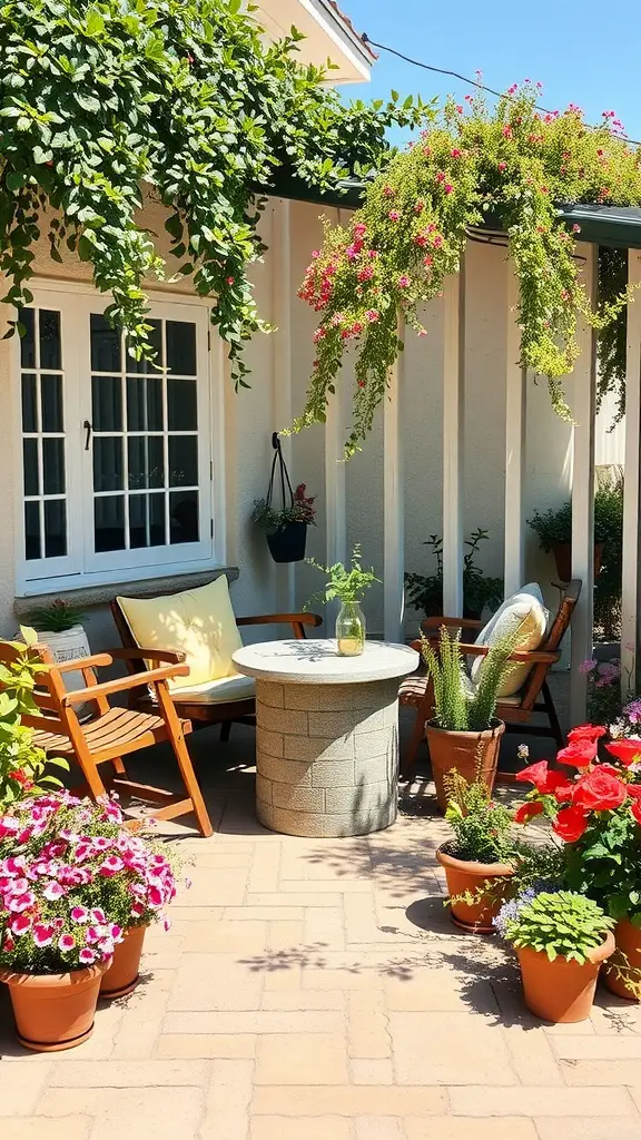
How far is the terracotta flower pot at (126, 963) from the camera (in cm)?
345.1
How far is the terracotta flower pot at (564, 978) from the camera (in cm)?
326.6
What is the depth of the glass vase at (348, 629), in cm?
507.0
